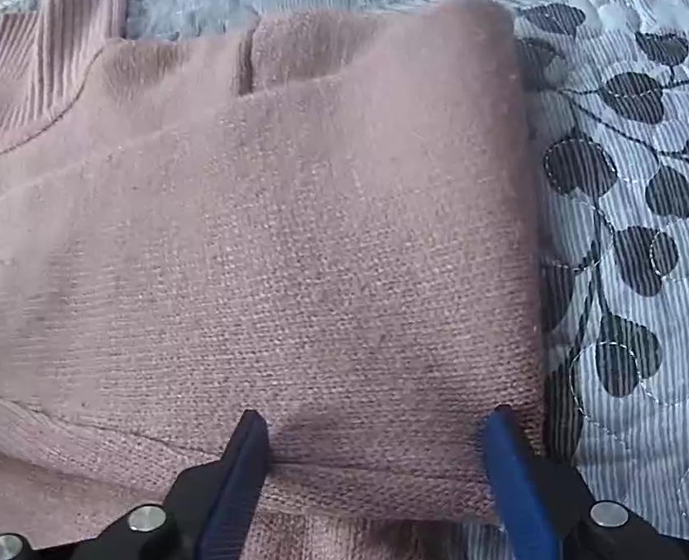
Query: Is pixel (229, 557) nearer the camera than pixel (561, 272) is?
Result: Yes
Query: Relative to the camera, is pixel (426, 168) nearer than pixel (54, 190)?
Result: Yes
Query: Out of pixel (581, 428) and pixel (83, 457), which one is the farther away? Answer in a sentence.
Result: I think pixel (83, 457).
Query: Given 55 mm, is pixel (548, 355) nearer the camera than that?
Result: No
Query: How far off is pixel (581, 428) from pixel (561, 272)? No need to be exact. Answer in a sentence.
Result: I get 43 mm.
Query: Please compute the straight-line distance between pixel (548, 355) and pixel (426, 168). No need to be exact. Tell me briefly.
Result: About 60 mm, straight-line.
